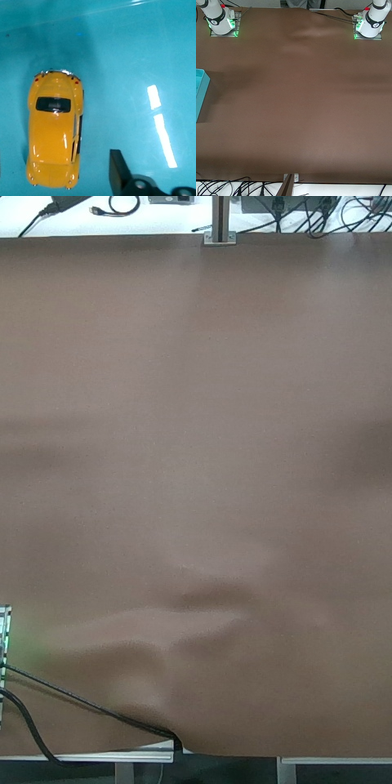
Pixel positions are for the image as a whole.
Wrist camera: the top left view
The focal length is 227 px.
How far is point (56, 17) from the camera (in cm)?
18.8
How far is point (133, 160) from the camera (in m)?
0.212
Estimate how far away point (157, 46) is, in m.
0.189
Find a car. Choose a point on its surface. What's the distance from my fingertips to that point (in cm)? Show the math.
Where the fingertips would meet: at (55, 157), depth ≈ 16.4 cm
Car: at (54, 130), depth ≈ 17.4 cm
Ahead = object depth - fingertip depth = 17.4 - 16.4 = 1.0 cm
Right of the fingertips ≈ -0.2 cm
Down from the fingertips ≈ -1.7 cm
Distance = sqrt(ahead^2 + right^2 + down^2) = sqrt(1.0^2 + (-0.2)^2 + (-1.7)^2) = 2.0 cm
